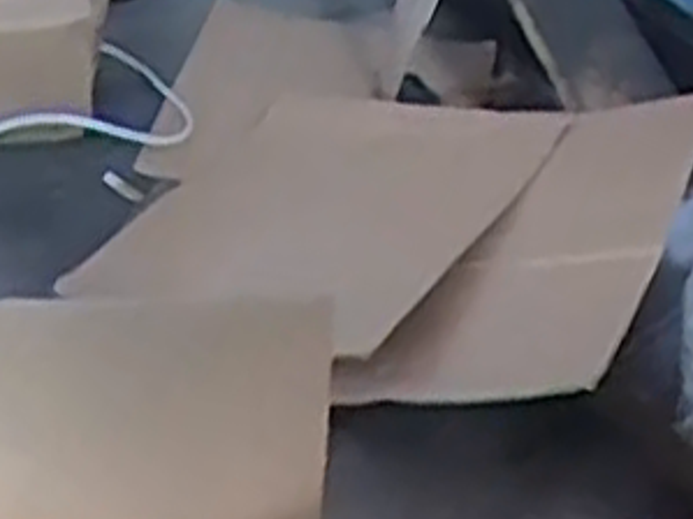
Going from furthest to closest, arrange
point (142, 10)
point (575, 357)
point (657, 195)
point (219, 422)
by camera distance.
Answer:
point (142, 10), point (657, 195), point (575, 357), point (219, 422)

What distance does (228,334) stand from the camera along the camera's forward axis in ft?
2.082

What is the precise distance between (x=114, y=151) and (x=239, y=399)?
531 mm

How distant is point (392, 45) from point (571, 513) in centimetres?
51.2

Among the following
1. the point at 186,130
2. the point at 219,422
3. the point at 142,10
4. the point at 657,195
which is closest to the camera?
the point at 219,422

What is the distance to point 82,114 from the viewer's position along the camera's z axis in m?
1.134

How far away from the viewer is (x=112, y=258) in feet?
3.548

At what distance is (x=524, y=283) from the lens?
94.5cm

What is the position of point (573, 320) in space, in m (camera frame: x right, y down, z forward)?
(0.141, 0.039, 0.940)

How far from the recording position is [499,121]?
1.124 m

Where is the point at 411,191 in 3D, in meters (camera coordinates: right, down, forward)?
(0.051, -0.054, 1.184)

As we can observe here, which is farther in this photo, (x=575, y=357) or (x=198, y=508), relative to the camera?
(x=575, y=357)

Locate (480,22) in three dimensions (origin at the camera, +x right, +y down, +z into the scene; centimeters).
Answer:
(12.5, -22.2, 140.7)

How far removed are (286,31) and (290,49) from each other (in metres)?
0.068

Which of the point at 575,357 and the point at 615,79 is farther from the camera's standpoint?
the point at 615,79

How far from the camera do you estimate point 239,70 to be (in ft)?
4.212

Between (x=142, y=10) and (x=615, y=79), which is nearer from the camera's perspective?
(x=615, y=79)

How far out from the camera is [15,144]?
113.5cm

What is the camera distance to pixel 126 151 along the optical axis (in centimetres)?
115.2

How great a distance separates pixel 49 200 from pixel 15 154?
0.147ft

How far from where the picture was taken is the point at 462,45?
56.14 inches

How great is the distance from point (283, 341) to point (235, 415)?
46 millimetres
